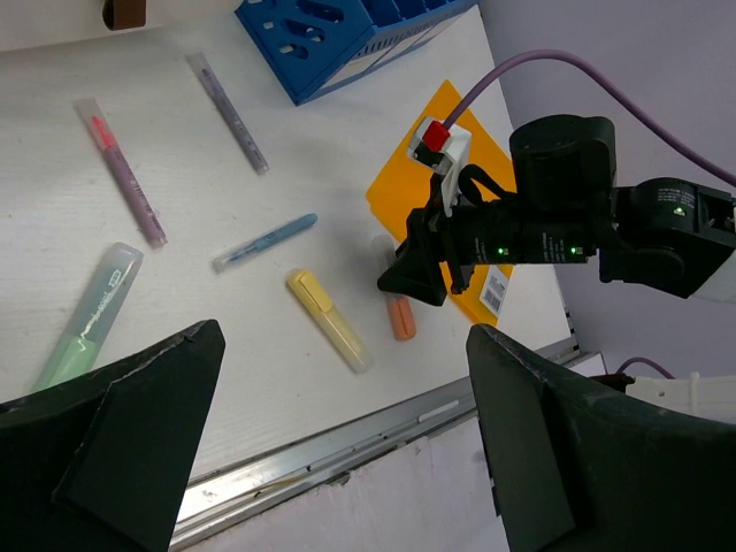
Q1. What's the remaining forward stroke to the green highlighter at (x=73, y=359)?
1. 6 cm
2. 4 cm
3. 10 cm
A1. 1

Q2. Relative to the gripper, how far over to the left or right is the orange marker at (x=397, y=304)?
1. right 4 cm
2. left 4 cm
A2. 1

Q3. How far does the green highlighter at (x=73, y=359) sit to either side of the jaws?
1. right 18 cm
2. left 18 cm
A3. 2

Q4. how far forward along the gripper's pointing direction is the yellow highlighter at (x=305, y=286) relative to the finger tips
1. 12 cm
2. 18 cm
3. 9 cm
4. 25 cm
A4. 2

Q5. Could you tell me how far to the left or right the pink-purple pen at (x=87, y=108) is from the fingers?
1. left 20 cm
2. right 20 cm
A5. 1

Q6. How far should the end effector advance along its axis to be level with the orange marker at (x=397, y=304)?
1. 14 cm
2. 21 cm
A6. 2

